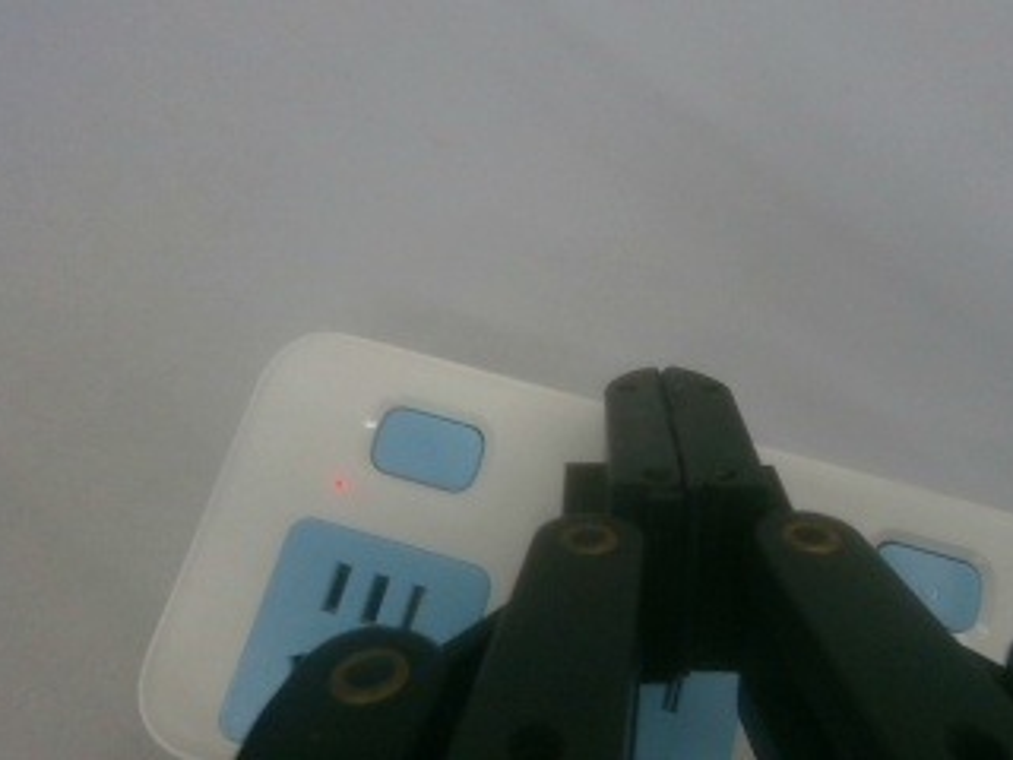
Q: I'd like the real length of the pale blue button at pixel column 425, row 444, please. No need to be exact.
A: 2 centimetres
Q: How far from the camera would you say the power strip at pixel column 390, row 489 is? No need to be exact.
A: 11 centimetres
Q: Tell me how wide the pale blue button at pixel column 425, row 444 is. No need to be exact.
A: 1 centimetre
